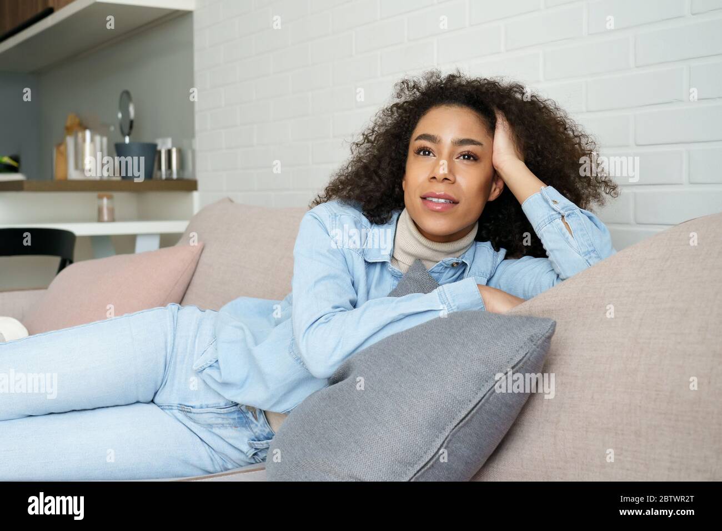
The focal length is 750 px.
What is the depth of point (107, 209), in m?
3.623
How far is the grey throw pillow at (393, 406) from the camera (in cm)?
102.6
